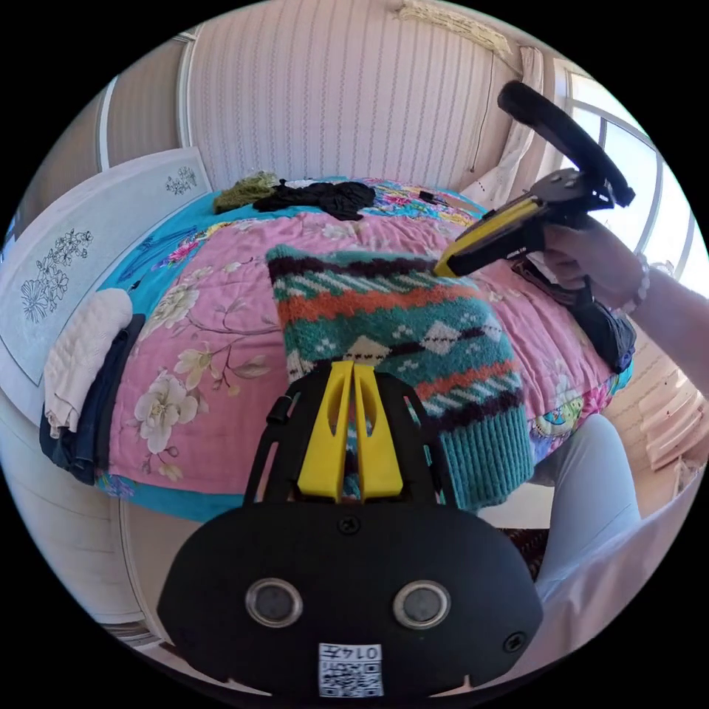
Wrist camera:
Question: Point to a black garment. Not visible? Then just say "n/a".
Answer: [325, 196]

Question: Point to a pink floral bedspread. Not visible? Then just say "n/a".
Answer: [214, 332]

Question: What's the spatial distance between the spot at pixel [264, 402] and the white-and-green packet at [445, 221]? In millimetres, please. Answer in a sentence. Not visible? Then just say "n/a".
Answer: n/a

